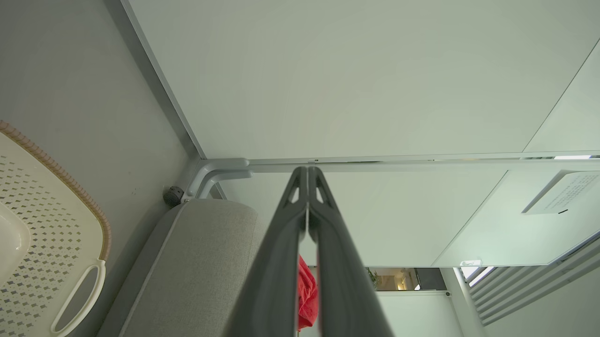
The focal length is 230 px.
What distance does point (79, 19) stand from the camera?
0.46m

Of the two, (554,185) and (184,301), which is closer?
(184,301)

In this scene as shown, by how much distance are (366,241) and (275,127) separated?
32.57 inches

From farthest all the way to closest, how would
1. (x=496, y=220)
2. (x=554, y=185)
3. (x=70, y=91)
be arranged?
(x=496, y=220), (x=554, y=185), (x=70, y=91)

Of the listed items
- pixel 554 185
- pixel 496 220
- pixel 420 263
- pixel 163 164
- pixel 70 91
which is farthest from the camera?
pixel 420 263

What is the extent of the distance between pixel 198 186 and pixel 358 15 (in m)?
0.71

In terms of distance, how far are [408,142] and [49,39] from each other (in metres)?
0.92

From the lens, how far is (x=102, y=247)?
371mm

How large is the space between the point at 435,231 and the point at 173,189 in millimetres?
1165

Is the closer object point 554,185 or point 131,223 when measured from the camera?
point 131,223

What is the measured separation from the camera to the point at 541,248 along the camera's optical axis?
3.914 feet

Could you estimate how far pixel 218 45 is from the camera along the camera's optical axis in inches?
22.41

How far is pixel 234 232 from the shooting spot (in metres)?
0.60

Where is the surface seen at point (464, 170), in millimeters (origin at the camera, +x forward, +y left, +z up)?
(819, -593, -35)

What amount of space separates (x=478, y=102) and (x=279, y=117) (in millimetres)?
570

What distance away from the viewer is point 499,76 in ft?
1.90

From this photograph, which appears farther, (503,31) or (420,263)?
(420,263)

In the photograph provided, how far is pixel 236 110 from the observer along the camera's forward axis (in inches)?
27.58

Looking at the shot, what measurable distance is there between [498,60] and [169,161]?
0.99m

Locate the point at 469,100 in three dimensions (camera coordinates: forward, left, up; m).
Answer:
(0.634, -0.474, 0.169)

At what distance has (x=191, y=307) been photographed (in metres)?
0.46

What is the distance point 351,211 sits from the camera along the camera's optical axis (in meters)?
1.03

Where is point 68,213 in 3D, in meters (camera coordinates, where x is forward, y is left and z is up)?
(0.349, 0.371, -0.085)
